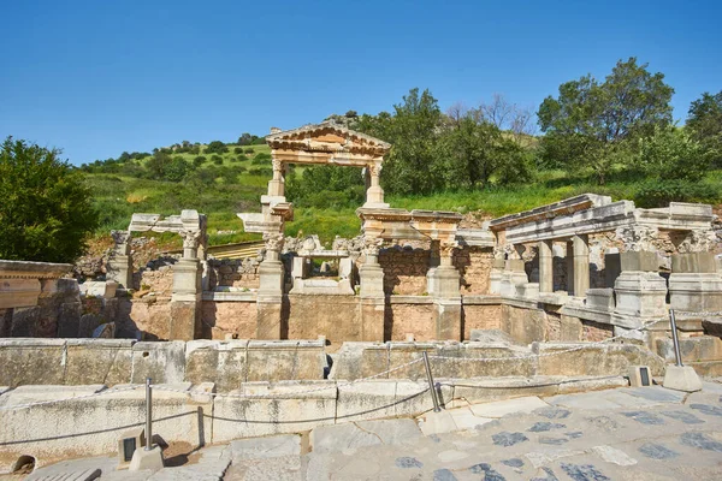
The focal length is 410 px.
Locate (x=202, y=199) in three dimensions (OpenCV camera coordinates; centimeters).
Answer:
(-1456, -382, 3759)

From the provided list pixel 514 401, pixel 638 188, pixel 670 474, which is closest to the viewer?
pixel 670 474

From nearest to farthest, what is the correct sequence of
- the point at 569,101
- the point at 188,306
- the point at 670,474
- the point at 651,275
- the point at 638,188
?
the point at 670,474 → the point at 651,275 → the point at 188,306 → the point at 638,188 → the point at 569,101

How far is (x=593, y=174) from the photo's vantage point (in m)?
28.6

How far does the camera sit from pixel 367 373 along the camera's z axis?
5492 millimetres

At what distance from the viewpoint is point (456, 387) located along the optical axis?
5199 mm

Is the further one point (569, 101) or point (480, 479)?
point (569, 101)

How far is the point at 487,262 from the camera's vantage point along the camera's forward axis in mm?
15555

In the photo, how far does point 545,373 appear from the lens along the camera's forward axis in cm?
589

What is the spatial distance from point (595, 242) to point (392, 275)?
805cm

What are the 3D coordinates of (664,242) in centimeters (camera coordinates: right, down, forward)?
(1145, 7, 1539)

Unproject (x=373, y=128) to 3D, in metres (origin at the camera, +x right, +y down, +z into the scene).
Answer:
(1.03, -9.16, 33.25)

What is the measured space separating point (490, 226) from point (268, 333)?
8.94 meters

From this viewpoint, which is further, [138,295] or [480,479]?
[138,295]

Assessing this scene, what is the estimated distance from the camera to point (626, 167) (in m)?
27.8

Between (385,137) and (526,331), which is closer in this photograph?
(526,331)

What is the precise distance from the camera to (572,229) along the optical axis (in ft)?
36.0

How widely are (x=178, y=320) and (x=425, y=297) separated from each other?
7.70m

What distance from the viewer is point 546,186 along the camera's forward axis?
91.4ft

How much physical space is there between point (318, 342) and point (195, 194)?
1485 inches

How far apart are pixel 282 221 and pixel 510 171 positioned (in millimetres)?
19979

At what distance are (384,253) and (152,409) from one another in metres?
10.9

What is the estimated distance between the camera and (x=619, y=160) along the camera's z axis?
26.6 metres
